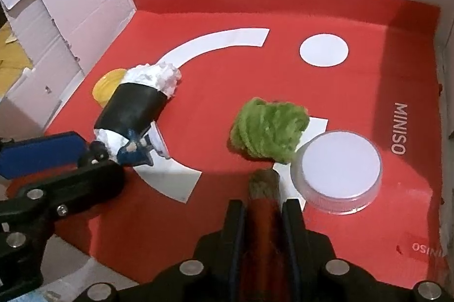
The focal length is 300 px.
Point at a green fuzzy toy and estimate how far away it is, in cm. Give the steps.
Pixel: (267, 130)
Endpoints: (235, 118), (299, 139)
Size in the image = √((299 − 235)² + (139 − 118)²) = 67 px
True size ≈ 3.1 cm
Depth = focal length × true size / size in the image = 300 × 3.1 / 67 = 13.9 cm
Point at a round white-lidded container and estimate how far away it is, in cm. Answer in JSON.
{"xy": [335, 170], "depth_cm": 12.8}
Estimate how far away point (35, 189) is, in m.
0.093
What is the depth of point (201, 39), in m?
0.217
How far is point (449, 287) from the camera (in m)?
0.094
